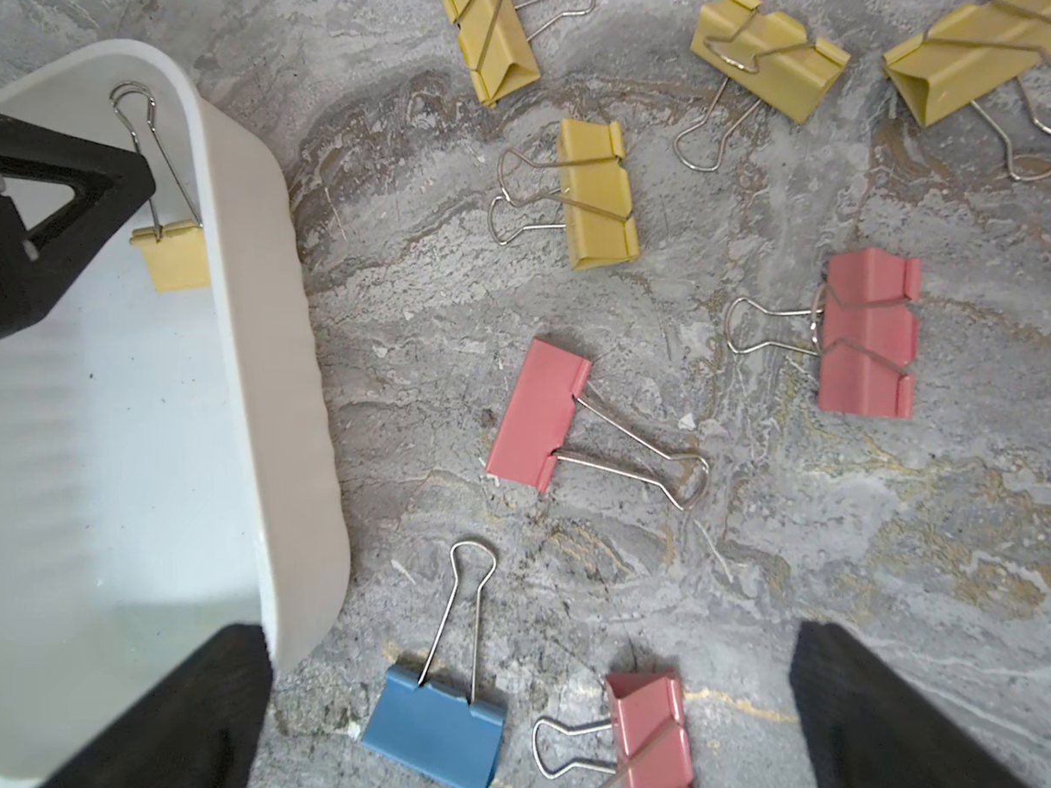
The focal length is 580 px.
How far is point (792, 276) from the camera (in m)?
0.214
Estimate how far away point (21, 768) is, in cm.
20.6
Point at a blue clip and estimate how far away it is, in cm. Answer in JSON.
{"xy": [433, 728], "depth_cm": 22.2}
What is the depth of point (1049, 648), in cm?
18.5
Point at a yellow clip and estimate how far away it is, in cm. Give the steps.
Position in the image: (755, 46)
Endpoints: (701, 10), (827, 91)
Apparent size = √((827 - 701)² + (91 - 10)²) = 150 px
True size ≈ 5.2 cm
Distance = focal length · true size / apparent size = 580 · 5.2 / 150 = 20.1 cm
